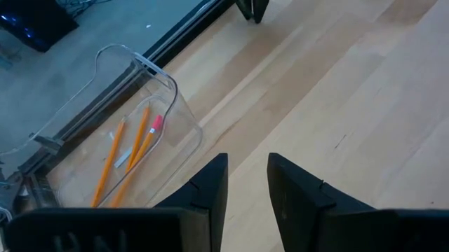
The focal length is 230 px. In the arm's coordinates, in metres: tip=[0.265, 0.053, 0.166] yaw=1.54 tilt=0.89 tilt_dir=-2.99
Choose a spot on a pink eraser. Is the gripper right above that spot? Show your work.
Pink eraser: pixel (156, 125)
Where the gripper would land: (269, 220)
Gap right in the image ≈ -0.165 m
Gap up in the image ≈ 0.148 m
Image right, in the arm's axes = (cos(yaw), sin(yaw)) = (cos(1.54), sin(1.54)) = (0.031, 1.000)
Image up, in the arm's axes = (-sin(yaw), cos(yaw)) = (-1.000, 0.031)
Move = gap right × image right + gap up × image up = -0.165 × (0.031, 1.000) + 0.148 × (-1.000, 0.031) = (-0.153, -0.160) m
Goal = tip + move = (0.265, 0.053) + (-0.153, -0.160) = (0.112, -0.107) m
Length of the move = √((-0.153)² + (-0.160)²) = 0.221 m
Lined up (within 0.02 m)? 0.221 ≥ 0.02, so no
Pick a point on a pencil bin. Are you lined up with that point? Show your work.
Pencil bin: pixel (74, 177)
Where the gripper would land: (269, 220)
Gap right in the image ≈ -0.307 m
Gap up in the image ≈ 0.076 m
Image right, in the arm's axes = (cos(yaw), sin(yaw)) = (cos(1.54), sin(1.54)) = (0.031, 1.000)
Image up, in the arm's axes = (-sin(yaw), cos(yaw)) = (-1.000, 0.031)
Move = gap right × image right + gap up × image up = -0.307 × (0.031, 1.000) + 0.076 × (-1.000, 0.031) = (-0.086, -0.305) m
Goal = tip + move = (0.265, 0.053) + (-0.086, -0.305) = (0.179, -0.252) m
Length of the move = √((-0.086)² + (-0.305)²) = 0.317 m
Lined up (within 0.02 m)? 0.317 ≥ 0.02, so no
